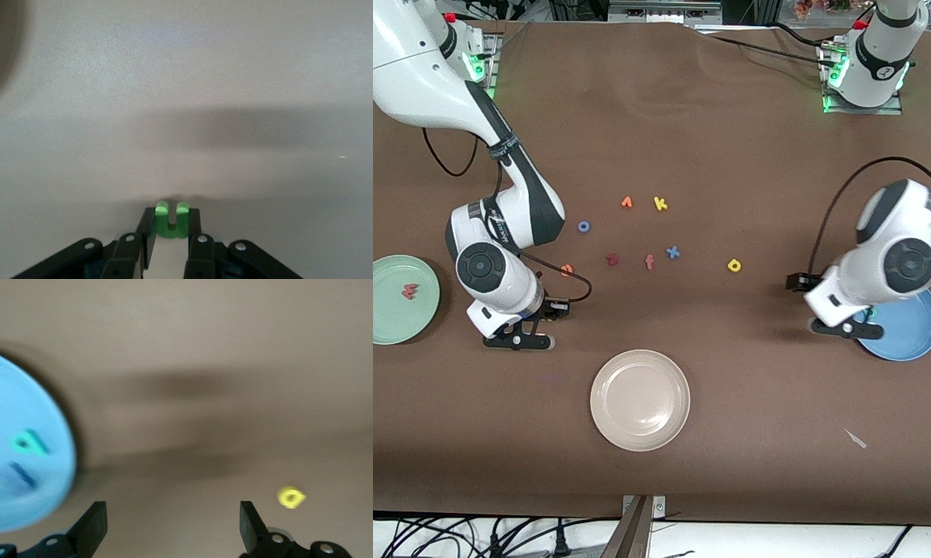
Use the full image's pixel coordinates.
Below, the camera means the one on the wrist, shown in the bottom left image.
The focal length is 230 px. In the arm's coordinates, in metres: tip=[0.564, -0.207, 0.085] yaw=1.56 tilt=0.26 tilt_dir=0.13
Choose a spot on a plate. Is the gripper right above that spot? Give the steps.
Plate: pixel (47, 424)
Going straight down, the gripper lands at: (175, 450)
Error right in the picture: about -0.126 m
Error up in the picture: about 0.038 m
Picture right, in the arm's axes = (cos(yaw), sin(yaw)) = (cos(1.56), sin(1.56)) = (0.011, 1.000)
Picture up, in the arm's axes = (-sin(yaw), cos(yaw)) = (-1.000, 0.011)
Move = error right * picture right + error up * picture up = -0.126 * (0.011, 1.000) + 0.038 * (-1.000, 0.011) = (-0.039, -0.126) m
Target = tip + move = (0.564, -0.207) + (-0.039, -0.126) = (0.525, -0.333) m
Distance to move = sqrt((-0.039)^2 + (-0.126)^2) = 0.132 m
Lined up (within 0.02 m)? 0.132 >= 0.02, so no
